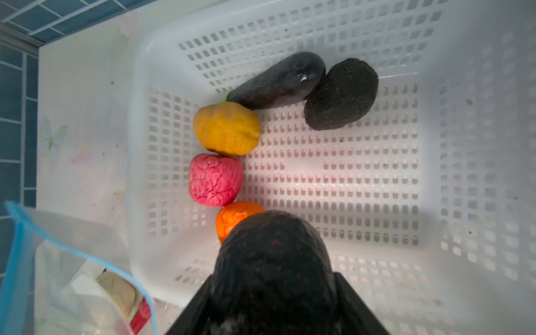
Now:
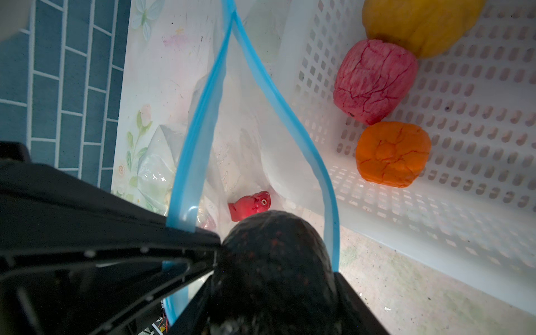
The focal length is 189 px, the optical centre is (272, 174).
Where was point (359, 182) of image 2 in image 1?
hidden
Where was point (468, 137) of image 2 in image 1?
[292, 196]
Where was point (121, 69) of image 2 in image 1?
[34, 188]
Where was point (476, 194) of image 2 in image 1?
hidden
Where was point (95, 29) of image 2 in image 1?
[1, 163]
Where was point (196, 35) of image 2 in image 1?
[99, 152]
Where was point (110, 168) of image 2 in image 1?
[32, 292]
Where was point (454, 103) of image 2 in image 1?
[277, 176]
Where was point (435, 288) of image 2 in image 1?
hidden
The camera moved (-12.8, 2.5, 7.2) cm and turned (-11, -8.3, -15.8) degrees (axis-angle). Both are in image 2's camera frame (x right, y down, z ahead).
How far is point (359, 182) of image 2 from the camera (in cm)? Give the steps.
Match in image 1: hidden, so can't triangulate
Depth ≈ 18.9 cm
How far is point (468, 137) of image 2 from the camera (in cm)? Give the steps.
Match in image 1: (292, 196)
Lens distortion: small
Without the rotation = (292, 196) rotated by (11, 8.3, 15.8) degrees = (318, 169)
Shift in x = 318 − 468 = -150 px
Pixels from centre = 318 − 272 = 46 px
Depth = (focal length × move right − pixels from centre × move ahead) / shift = (189 × (-12.8) − 46 × 7.2) / (-150) = (-2419.2 − 331.2) / (-150) = -2750.4 / (-150) = 18.3 cm
